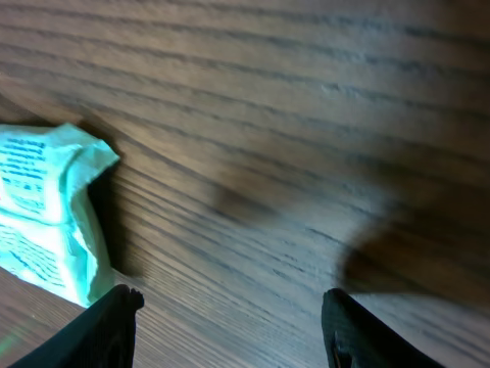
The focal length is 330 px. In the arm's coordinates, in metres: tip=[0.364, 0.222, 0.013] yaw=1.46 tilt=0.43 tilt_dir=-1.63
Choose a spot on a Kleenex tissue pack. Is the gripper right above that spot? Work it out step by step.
Kleenex tissue pack: at (13, 172)
Going straight down, the gripper lands at: (261, 263)
Error right in the picture ≈ -0.081 m
Error up in the picture ≈ 0.027 m
Picture right, in the arm's axes = (cos(yaw), sin(yaw)) = (cos(1.46), sin(1.46)) = (0.111, 0.994)
Picture up, in the arm's axes = (-sin(yaw), cos(yaw)) = (-0.994, 0.111)
Move = error right × picture right + error up × picture up = -0.081 × (0.111, 0.994) + 0.027 × (-0.994, 0.111) = (-0.036, -0.078) m
Goal = tip + move = (0.364, 0.222) + (-0.036, -0.078) = (0.328, 0.144) m
Distance to move = √((-0.036)² + (-0.078)²) = 0.086 m
Lined up (within 0.02 m)? 0.086 ≥ 0.02, so no
